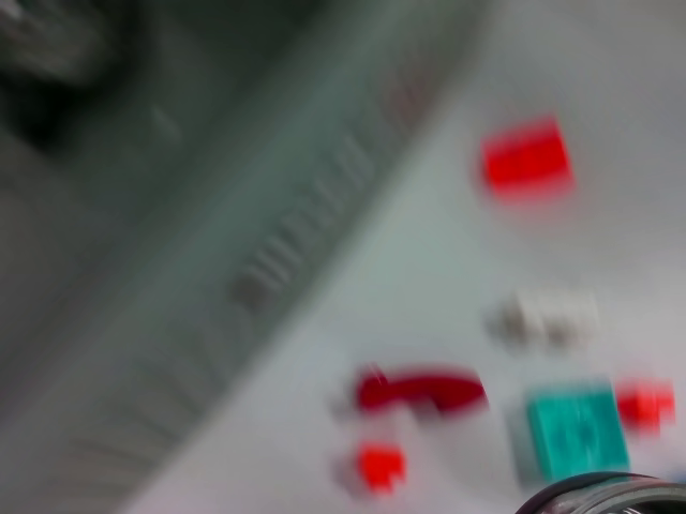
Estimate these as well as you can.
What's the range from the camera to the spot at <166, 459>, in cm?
The range from the camera to the spot at <166, 459> is 24.7 centimeters.

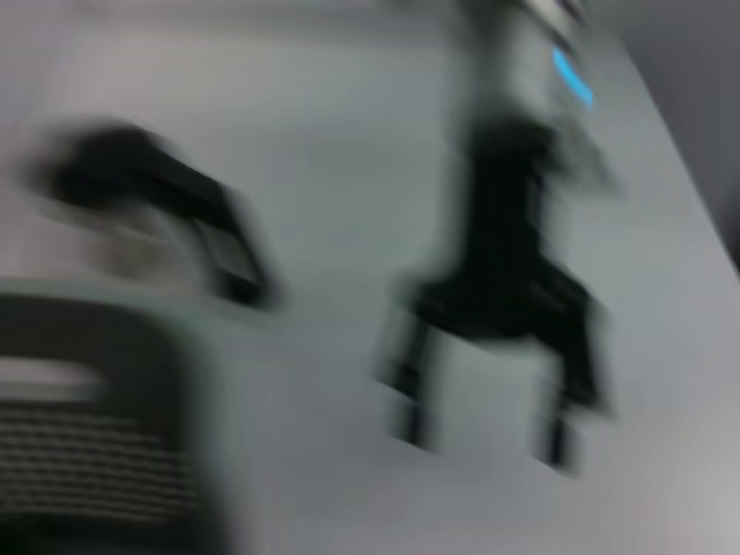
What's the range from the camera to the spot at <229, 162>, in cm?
The range from the camera to the spot at <229, 162> is 68.7 centimeters.

